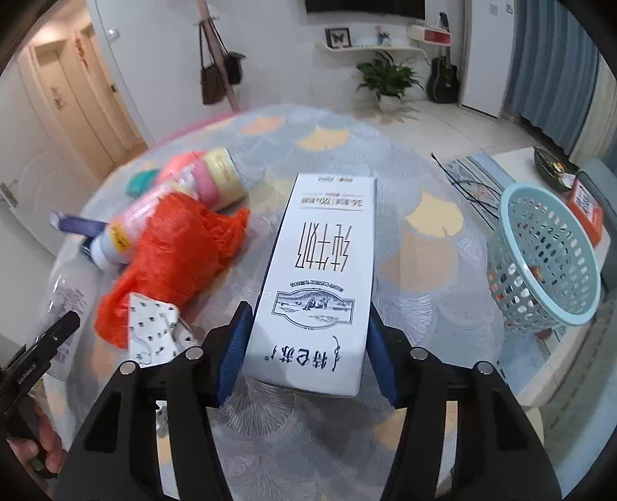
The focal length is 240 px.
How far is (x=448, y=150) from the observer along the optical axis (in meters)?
1.354

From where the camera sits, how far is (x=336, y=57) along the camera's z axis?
4.434 feet

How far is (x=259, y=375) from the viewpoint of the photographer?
93mm

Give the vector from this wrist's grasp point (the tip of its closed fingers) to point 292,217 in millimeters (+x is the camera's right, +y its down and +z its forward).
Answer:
(-10, -56, 7)

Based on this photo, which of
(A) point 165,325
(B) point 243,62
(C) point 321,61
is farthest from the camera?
(C) point 321,61

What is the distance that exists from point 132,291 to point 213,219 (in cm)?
7.7

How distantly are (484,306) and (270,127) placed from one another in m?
0.297

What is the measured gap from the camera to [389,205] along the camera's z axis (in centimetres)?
18.2

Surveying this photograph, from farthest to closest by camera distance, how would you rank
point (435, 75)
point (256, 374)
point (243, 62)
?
point (435, 75), point (243, 62), point (256, 374)

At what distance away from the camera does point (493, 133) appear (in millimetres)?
1483

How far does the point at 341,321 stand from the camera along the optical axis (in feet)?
0.331

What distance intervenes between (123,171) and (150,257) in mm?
329

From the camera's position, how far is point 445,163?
2.291 ft

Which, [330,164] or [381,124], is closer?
[330,164]

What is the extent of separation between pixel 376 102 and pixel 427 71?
696mm

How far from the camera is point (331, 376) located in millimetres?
89

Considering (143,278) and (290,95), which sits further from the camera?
(290,95)

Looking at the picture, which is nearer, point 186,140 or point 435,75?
point 186,140

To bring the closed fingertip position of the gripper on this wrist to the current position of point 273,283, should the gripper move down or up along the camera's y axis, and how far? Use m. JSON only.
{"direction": "up", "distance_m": 0.020}

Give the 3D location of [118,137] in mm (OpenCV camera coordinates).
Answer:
(-2464, -1469, 2089)

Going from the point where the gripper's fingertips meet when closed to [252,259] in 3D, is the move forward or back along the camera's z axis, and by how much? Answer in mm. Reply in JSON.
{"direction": "forward", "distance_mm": 47}

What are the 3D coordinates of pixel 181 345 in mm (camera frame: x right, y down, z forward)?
(-71, 54, 113)

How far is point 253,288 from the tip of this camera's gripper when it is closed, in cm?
5.3

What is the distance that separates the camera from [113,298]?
124mm

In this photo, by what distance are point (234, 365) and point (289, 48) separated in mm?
1835

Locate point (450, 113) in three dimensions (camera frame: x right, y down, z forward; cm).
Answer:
(134.2, -129.6, 167.4)

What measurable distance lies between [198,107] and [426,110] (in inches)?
75.41
